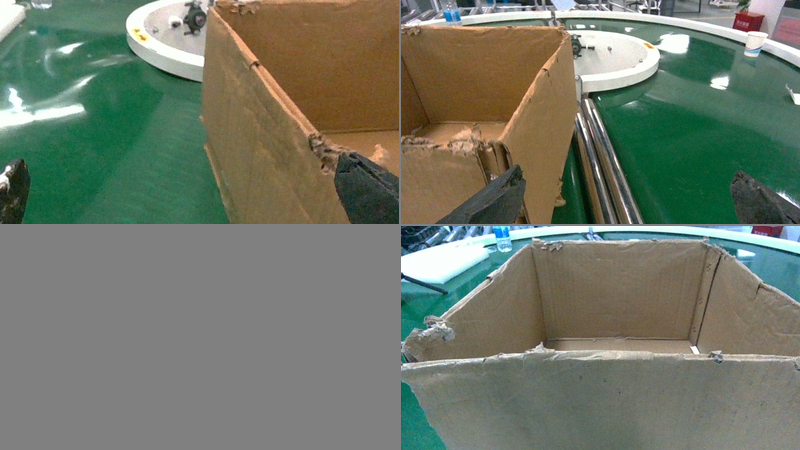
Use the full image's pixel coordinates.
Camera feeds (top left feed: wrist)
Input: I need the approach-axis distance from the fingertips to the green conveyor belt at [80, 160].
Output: 0.311 m
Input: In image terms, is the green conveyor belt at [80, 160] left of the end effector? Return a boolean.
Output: true
